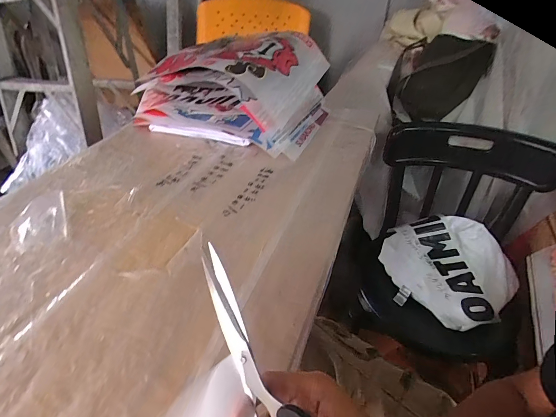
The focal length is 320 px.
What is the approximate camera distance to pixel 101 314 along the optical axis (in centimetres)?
36.1

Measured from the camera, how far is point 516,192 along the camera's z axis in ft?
2.620

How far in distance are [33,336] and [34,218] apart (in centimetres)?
21.6

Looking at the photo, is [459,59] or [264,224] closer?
[264,224]

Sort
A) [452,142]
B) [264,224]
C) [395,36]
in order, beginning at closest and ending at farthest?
[264,224], [452,142], [395,36]

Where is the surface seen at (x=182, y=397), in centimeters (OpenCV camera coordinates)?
(-8.9, 17.7, 29.6)

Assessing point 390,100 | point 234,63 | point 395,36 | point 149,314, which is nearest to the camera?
point 149,314

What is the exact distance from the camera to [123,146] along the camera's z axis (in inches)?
26.76

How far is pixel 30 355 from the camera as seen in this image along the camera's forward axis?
0.325 metres

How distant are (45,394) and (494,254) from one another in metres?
0.945

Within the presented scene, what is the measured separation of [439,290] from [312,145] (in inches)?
18.25

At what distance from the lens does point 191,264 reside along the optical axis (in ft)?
1.377

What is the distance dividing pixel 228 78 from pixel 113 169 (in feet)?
0.905

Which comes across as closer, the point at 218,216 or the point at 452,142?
the point at 218,216

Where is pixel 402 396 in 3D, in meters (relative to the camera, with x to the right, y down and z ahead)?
(0.155, 0.234, 0.393)

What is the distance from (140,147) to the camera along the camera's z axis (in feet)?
2.244

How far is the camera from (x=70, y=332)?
13.61 inches

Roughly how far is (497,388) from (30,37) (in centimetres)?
199.3

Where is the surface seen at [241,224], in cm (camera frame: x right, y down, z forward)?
(-5.6, 2.5, 48.4)

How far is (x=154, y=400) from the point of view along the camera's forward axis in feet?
0.974

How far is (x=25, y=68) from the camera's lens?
166.6cm

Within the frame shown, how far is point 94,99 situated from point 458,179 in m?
1.236

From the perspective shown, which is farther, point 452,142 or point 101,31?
point 101,31
